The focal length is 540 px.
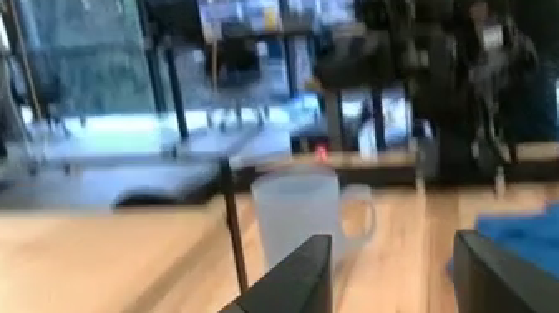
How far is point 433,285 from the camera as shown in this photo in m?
0.489

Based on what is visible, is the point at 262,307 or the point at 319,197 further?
the point at 319,197

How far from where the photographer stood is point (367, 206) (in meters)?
0.704

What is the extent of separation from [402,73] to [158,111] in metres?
4.368

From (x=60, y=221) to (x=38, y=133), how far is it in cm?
471.3

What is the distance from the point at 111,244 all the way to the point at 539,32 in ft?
5.351

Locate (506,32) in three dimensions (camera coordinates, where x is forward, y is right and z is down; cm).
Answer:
(77.1, 34.0, -18.6)

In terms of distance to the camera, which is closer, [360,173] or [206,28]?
[360,173]

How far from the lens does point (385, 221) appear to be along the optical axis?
65.4 cm

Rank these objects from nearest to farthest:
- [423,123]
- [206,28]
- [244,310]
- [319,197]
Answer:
[244,310] → [319,197] → [423,123] → [206,28]

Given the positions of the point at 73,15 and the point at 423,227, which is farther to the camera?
the point at 73,15

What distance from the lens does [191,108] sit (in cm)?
464.2

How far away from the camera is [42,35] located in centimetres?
482.0

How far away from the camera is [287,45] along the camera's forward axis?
14.336 ft

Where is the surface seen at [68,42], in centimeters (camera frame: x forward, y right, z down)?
(479.4, -176.7, -97.2)

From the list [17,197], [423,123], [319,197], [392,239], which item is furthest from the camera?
[17,197]

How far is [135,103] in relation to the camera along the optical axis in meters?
4.771

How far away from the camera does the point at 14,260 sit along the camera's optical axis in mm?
295

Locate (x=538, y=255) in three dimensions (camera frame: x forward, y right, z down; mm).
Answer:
(475, 241, 93)

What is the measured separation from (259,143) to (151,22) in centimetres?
139.3

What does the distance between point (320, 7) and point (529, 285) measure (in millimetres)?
4468

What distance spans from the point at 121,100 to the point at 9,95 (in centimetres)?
87.1

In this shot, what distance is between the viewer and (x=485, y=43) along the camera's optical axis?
0.691 m
